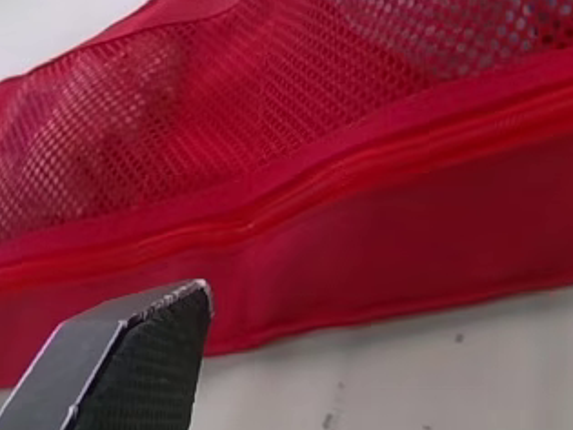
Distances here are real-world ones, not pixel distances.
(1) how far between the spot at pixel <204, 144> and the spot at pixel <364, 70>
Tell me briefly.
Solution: Roughly 63 mm in a straight line.
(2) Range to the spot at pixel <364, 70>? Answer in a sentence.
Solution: It's 207 mm away.
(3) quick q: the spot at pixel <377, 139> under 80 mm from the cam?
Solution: Nope
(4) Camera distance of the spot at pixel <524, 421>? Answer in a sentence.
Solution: The depth is 138 mm.
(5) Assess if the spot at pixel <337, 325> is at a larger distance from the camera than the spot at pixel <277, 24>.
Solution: Nope
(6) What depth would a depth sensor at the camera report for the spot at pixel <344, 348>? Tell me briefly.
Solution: Estimated at 176 mm.
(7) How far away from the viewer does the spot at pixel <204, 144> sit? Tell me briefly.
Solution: Close to 241 mm.
